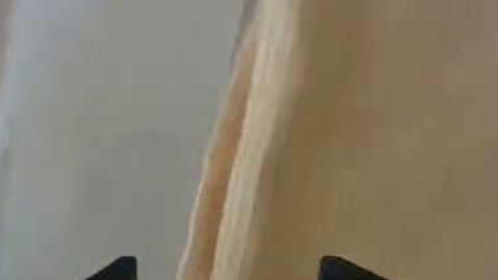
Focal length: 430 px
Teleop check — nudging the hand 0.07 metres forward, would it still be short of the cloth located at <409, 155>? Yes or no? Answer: no
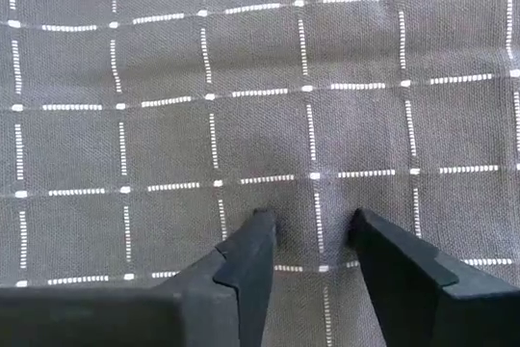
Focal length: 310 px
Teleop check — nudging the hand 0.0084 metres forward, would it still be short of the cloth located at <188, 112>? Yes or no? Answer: yes
